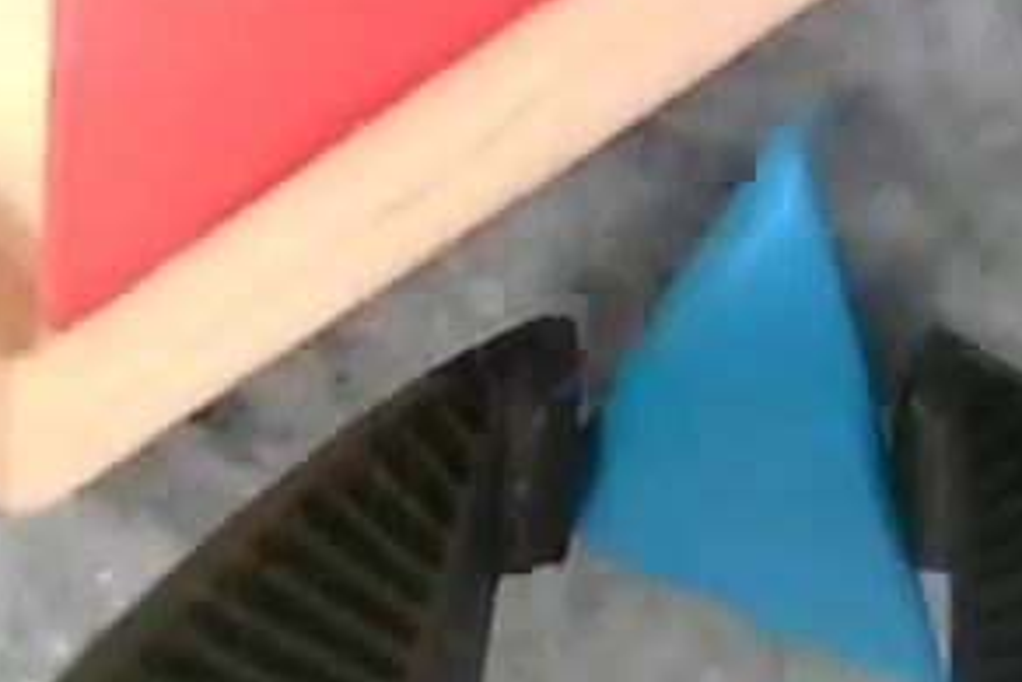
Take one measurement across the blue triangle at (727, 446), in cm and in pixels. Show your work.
True size: about 2.1 cm
Endpoints: (595, 480), (873, 409)
Apparent size = sqrt((873 - 595)^2 + (480 - 409)^2) = 287 px
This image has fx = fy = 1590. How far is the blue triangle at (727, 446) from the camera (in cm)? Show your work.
Depth = focal length * true size / apparent size = 1590 * 2.1 / 287 = 11.6 cm
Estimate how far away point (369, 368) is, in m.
0.123
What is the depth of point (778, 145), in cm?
11.3
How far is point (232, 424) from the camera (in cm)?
12.4
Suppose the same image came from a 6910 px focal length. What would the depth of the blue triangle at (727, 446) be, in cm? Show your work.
Depth = focal length * true size / apparent size = 6910 * 2.1 / 287 = 50.6 cm
